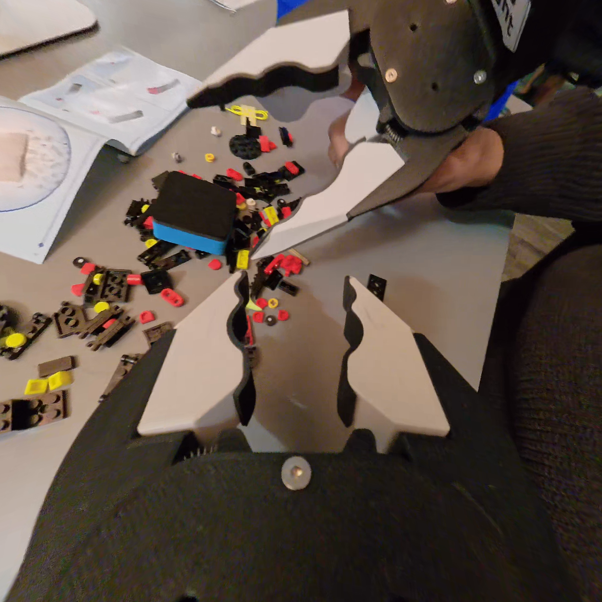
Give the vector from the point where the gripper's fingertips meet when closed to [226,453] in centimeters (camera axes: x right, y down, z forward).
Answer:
(-1.7, 4.8, -9.7)

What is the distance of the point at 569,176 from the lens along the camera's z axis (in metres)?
0.202

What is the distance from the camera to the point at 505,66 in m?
0.122

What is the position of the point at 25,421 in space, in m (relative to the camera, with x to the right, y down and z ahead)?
(-0.146, 0.064, 0.134)

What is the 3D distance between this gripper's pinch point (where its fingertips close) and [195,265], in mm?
93

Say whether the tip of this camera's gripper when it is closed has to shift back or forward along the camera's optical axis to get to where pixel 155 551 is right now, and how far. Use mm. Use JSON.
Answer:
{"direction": "back", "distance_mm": 112}

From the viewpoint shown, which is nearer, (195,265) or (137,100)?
(195,265)

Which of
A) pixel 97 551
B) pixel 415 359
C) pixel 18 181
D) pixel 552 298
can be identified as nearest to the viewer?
pixel 97 551

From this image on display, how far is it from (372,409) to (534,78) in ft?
8.476

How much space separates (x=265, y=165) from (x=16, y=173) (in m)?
0.186

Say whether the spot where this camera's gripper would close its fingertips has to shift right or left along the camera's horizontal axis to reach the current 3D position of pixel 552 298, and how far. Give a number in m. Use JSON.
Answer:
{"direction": "right", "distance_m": 0.198}

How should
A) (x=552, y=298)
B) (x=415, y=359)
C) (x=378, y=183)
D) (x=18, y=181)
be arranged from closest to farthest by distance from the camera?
(x=415, y=359)
(x=378, y=183)
(x=18, y=181)
(x=552, y=298)

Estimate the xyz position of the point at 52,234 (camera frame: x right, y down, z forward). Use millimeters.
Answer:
(-171, -46, 174)

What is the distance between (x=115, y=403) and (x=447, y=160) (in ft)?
0.721

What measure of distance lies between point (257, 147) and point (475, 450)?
287mm

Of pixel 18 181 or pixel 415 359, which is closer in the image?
pixel 415 359

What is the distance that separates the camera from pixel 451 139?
0.132m

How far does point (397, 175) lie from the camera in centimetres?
13.7

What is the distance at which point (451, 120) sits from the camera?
12.6 cm

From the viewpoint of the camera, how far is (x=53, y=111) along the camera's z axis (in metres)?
0.215

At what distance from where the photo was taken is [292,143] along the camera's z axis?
26.9cm

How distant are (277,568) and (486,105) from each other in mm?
189

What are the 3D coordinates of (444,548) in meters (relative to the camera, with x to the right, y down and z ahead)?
(0.023, 0.040, 0.041)

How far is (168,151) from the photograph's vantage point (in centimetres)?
23.4

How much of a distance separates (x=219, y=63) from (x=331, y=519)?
1.400ft

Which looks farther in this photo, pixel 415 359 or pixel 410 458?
pixel 415 359

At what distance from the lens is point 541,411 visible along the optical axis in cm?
16.0
